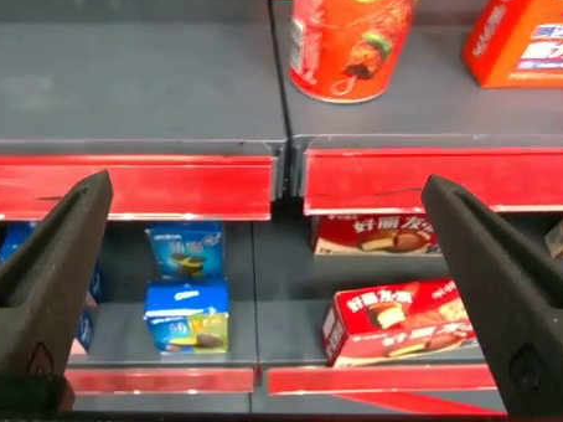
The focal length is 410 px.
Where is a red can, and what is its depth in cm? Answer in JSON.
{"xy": [351, 8], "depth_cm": 21.1}
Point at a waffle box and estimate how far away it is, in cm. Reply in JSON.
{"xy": [401, 320], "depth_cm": 47.7}
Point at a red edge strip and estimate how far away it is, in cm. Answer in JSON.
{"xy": [181, 380], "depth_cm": 55.9}
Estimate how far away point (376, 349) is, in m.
0.51
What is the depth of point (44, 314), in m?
0.08
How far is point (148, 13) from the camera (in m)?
0.33
